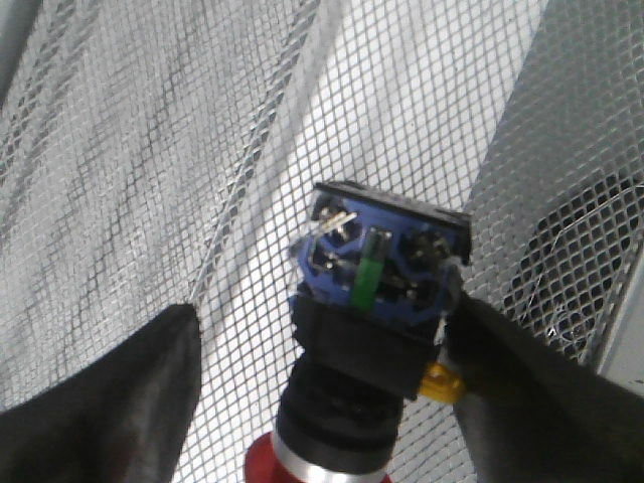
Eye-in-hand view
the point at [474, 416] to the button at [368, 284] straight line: 3.4 centimeters
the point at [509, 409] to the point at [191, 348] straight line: 6.1 centimeters
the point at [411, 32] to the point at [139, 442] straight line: 21.0 centimeters
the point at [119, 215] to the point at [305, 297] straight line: 17.3 centimeters
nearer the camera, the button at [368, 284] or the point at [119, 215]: The button at [368, 284]
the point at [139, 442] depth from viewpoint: 8.2 centimeters
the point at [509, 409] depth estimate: 8.8 centimeters
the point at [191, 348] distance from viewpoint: 10.1 centimeters
